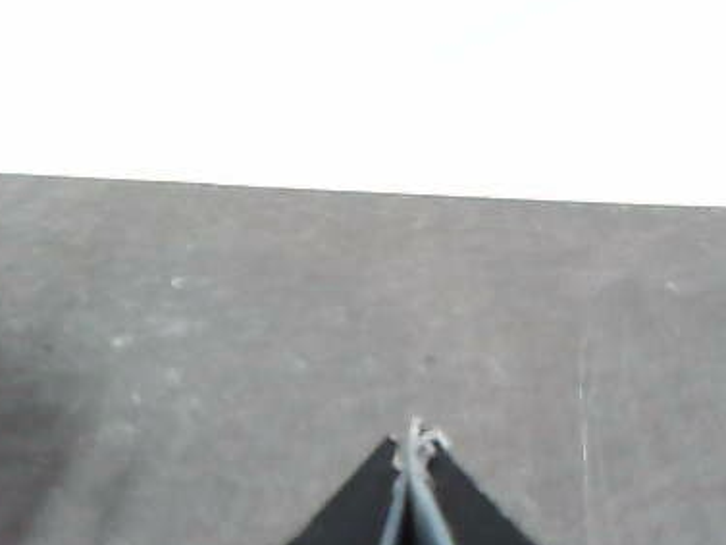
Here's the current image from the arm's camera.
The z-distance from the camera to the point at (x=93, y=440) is 17.5 inches.
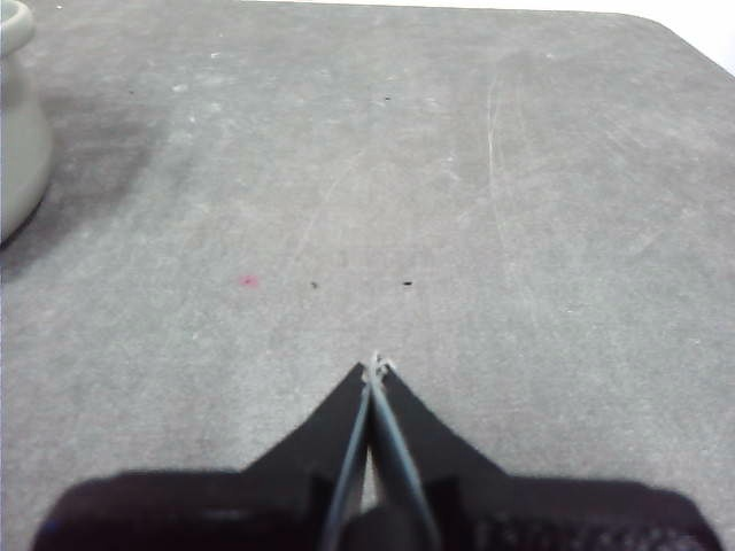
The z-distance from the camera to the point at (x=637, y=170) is 15.5 inches.
